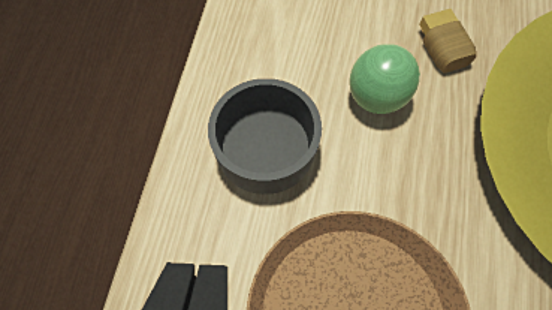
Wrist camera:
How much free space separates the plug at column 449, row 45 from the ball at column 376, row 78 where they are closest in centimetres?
2.8 cm.

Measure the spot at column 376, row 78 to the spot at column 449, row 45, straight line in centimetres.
7.3 cm.

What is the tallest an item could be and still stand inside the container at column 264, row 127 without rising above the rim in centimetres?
2.6 cm.

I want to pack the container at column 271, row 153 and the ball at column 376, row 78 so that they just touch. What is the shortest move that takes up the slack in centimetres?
2.9 cm.

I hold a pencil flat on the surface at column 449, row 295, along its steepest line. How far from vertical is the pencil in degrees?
26 deg.

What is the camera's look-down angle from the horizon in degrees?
66 deg.

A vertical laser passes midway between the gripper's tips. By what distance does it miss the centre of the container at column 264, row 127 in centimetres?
10.3 cm.

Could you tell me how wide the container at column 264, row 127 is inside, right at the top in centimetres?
5.9 cm.

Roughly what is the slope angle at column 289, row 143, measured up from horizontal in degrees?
0 deg.

